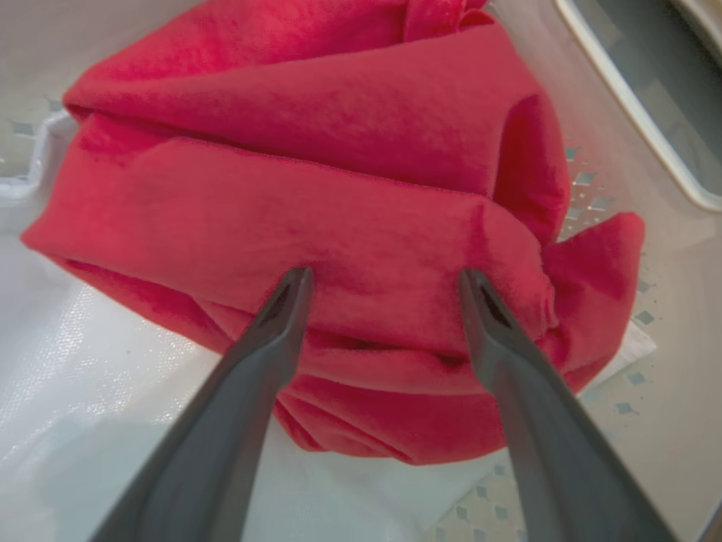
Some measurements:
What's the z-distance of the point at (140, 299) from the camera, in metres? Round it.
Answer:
0.12 m.
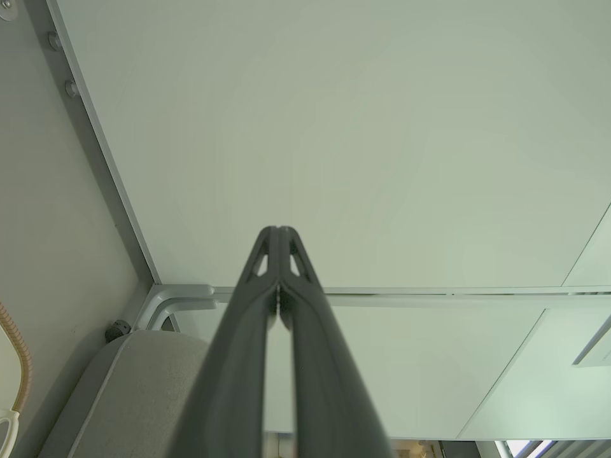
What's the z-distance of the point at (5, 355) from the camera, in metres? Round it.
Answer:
0.35 m.
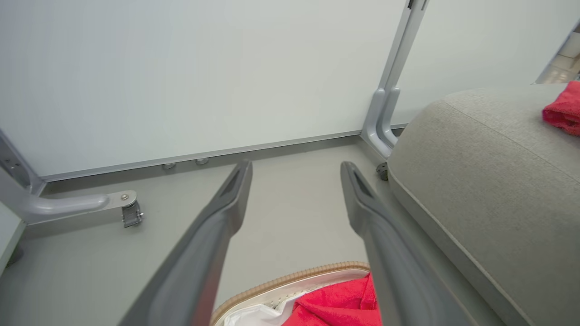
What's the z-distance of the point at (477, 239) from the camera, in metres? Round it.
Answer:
0.40 m.
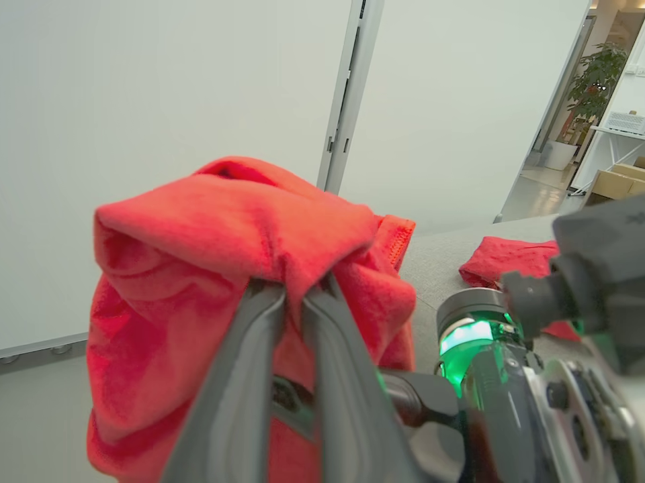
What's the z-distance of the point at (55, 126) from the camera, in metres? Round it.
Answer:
0.44 m.
